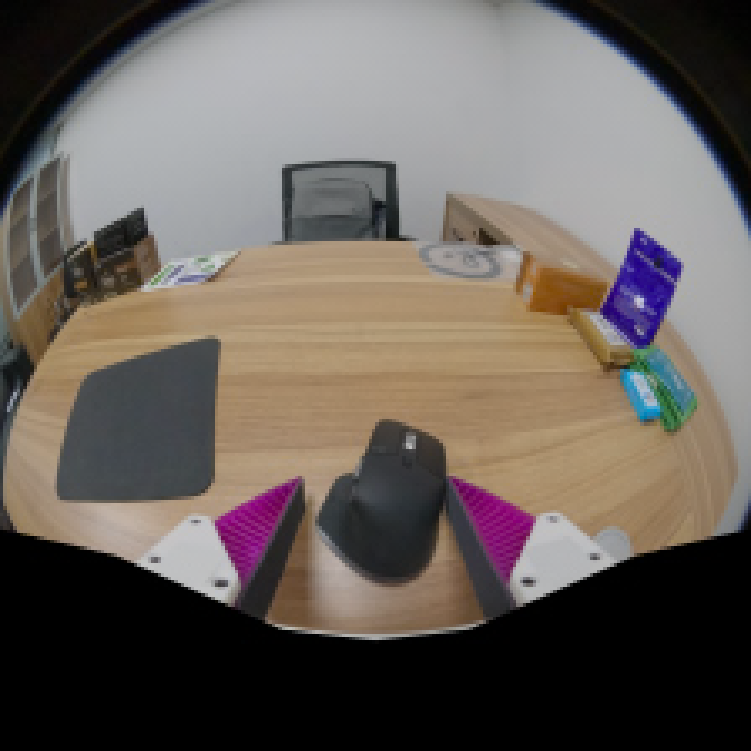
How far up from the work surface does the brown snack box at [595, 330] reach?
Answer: It's 3.4 cm tall.
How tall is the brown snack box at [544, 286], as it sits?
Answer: Its top is 7.2 cm up.
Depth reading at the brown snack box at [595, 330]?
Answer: Roughly 32.5 cm.
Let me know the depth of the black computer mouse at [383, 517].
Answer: Roughly 15.0 cm.
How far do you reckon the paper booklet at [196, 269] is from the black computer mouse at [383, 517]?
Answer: Somewhere around 57.4 cm.
